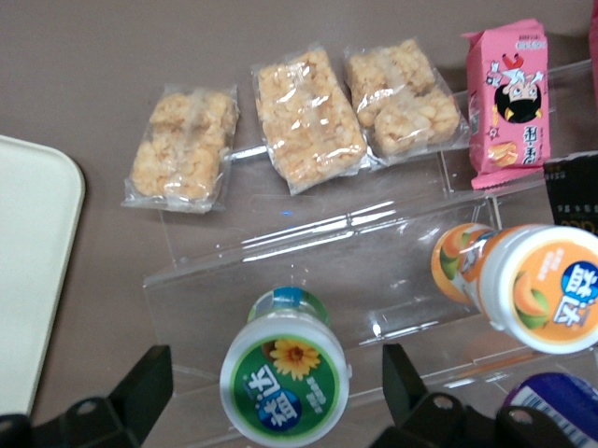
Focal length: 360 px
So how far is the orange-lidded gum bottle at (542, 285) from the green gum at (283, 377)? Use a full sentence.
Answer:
The actual distance between the orange-lidded gum bottle at (542, 285) and the green gum at (283, 377) is close to 11.5 centimetres.
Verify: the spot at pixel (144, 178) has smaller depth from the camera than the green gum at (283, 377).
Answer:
Nope
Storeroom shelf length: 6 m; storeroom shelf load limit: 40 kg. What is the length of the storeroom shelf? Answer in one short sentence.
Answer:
The storeroom shelf is 6 m long.
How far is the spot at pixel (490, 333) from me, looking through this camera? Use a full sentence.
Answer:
Relative to the camera, the spot at pixel (490, 333) sits at a depth of 31.8 centimetres.
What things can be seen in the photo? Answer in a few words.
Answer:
Wrapped snacks, round containers, clear plastic rack, white tray, gripper
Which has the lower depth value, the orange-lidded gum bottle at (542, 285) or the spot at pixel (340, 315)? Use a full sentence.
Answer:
When the orange-lidded gum bottle at (542, 285) and the spot at pixel (340, 315) are compared by distance to the camera, the closer is the orange-lidded gum bottle at (542, 285).
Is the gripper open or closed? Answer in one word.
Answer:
Open
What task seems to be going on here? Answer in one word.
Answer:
Picking
